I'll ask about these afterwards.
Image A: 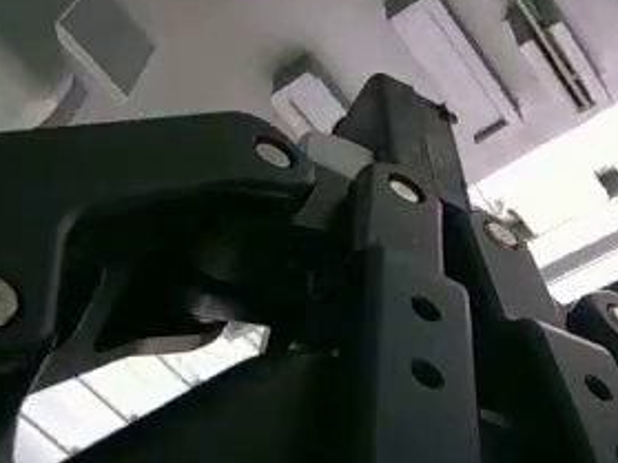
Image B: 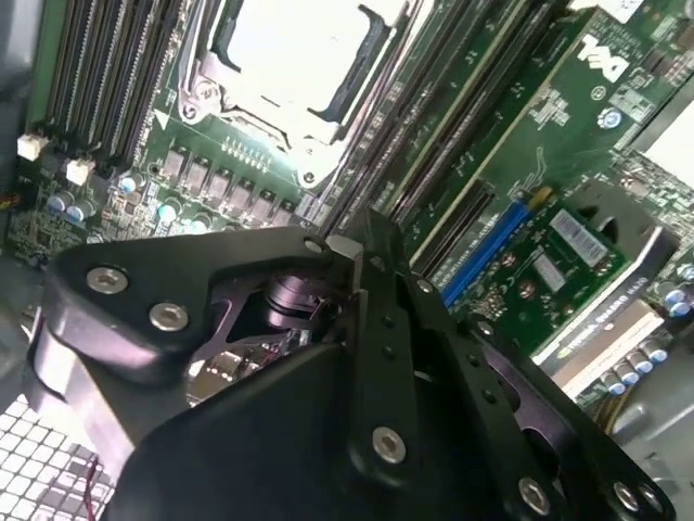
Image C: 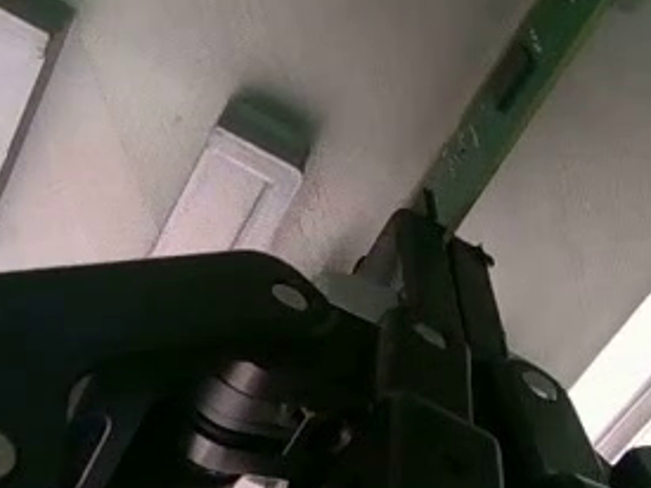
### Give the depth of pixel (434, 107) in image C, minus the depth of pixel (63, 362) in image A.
0.071 m

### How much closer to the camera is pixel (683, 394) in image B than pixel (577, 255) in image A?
0.135 m

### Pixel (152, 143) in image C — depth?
~0.176 m

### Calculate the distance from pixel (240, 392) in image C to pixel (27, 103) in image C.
~0.081 m

